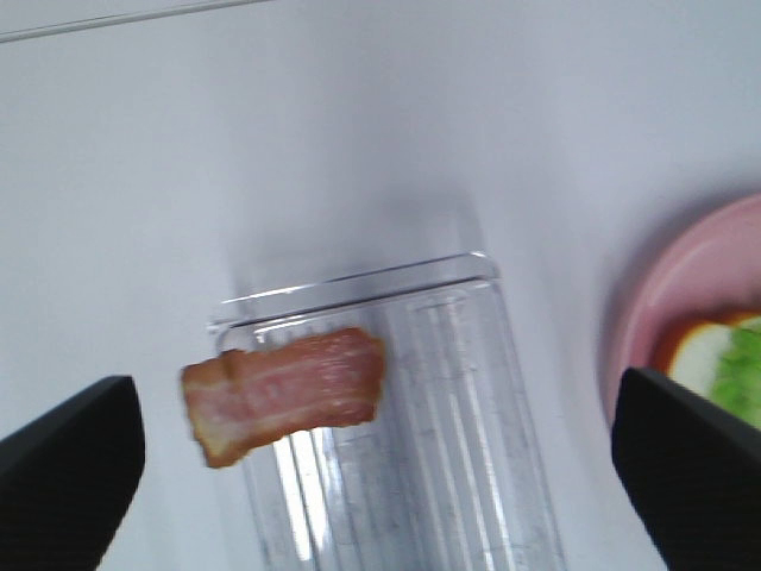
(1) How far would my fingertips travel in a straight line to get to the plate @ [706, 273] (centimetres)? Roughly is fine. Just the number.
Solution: 27
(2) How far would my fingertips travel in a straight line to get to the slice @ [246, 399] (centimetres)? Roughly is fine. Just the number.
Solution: 16
